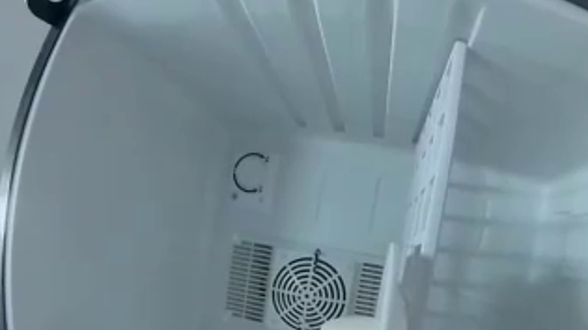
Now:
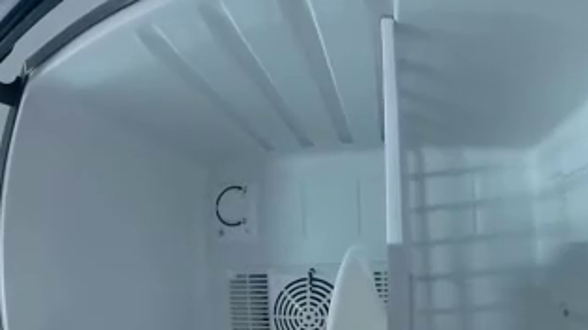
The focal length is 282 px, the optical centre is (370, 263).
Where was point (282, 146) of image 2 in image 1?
[315, 126]
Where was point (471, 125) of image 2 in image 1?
[499, 150]
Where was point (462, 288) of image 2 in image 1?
[455, 296]
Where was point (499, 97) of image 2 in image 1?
[533, 133]
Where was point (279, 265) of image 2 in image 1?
[286, 240]
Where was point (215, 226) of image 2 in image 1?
[230, 189]
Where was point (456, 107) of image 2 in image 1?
[492, 132]
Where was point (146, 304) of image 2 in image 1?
[150, 255]
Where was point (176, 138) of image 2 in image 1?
[212, 96]
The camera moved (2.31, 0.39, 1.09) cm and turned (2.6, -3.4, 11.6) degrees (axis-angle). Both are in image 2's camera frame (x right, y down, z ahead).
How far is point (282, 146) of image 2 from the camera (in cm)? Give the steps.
Same point in image 1: (315, 126)
Lens distortion: too large to triangulate
Depth by eye ≈ 26.4 cm
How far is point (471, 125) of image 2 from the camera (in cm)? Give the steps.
Same point in image 1: (499, 150)
Lens distortion: too large to triangulate
Depth by eye ≈ 22.9 cm
